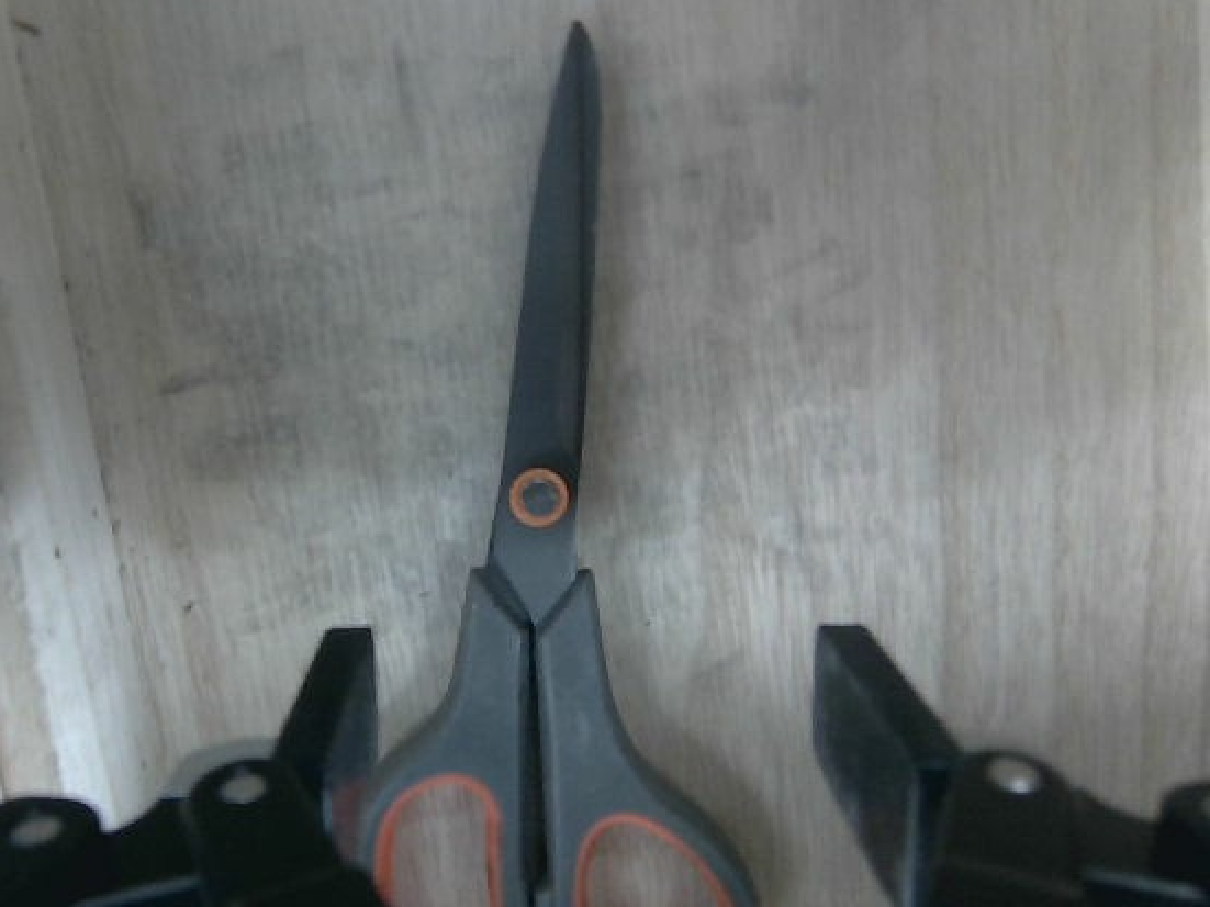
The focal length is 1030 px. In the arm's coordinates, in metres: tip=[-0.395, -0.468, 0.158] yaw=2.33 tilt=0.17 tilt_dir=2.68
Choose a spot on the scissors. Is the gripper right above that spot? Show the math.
Scissors: pixel (523, 734)
Going straight down, the gripper lands at: (567, 602)
Error right in the picture ≈ -0.009 m
Error up in the picture ≈ -0.025 m
Picture right, in the arm's axes = (cos(yaw), sin(yaw)) = (cos(2.33), sin(2.33)) = (-0.688, 0.725)
Picture up, in the arm's axes = (-sin(yaw), cos(yaw)) = (-0.725, -0.688)
Move = error right × picture right + error up × picture up = -0.009 × (-0.688, 0.725) + (-0.025) × (-0.725, -0.688) = (0.024, 0.011) m
New position = tip + move = (-0.395, -0.468) + (0.024, 0.011) = (-0.371, -0.457) m
Length of the move = √(0.024² + 0.011²) = 0.026 m
Lined up (within 0.02 m)? 0.026 ≥ 0.02, so no
